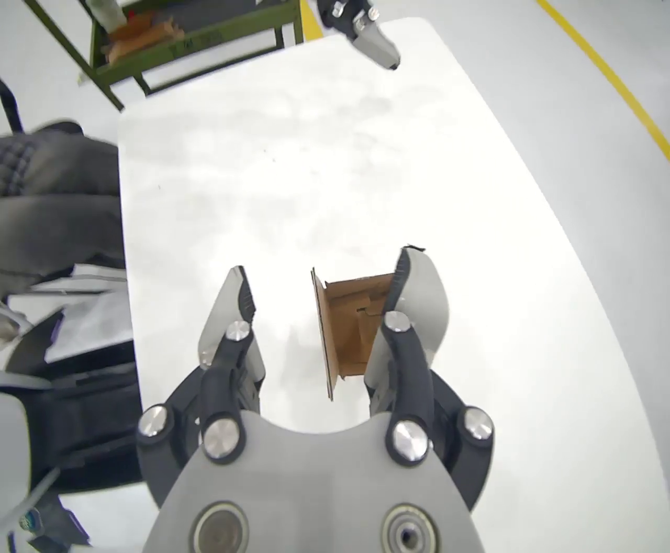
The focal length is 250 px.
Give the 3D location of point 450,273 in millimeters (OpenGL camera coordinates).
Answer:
(157, -15, -321)

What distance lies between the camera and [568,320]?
29.4 cm

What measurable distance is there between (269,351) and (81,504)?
63.1cm

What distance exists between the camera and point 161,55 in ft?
2.087

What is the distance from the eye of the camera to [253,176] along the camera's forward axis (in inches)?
14.66

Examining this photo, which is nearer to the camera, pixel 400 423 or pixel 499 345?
pixel 400 423

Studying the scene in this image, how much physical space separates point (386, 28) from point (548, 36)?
1.578 meters

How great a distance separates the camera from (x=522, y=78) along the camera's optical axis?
114.9cm

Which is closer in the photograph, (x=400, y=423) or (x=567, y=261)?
(x=400, y=423)

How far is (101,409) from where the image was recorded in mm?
550

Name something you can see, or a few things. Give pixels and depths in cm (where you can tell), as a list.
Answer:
- green rack (198,45): 65.4 cm
- carton (350,324)

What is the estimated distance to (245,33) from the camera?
676mm

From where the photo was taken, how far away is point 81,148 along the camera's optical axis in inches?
18.20

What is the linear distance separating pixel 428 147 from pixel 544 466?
43.3 cm

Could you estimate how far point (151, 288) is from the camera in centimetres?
34.2

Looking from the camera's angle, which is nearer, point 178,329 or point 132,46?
point 178,329

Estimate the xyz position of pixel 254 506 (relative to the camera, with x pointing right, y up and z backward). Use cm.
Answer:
(-1.5, -4.8, -4.5)

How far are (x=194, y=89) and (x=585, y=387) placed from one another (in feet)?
2.373
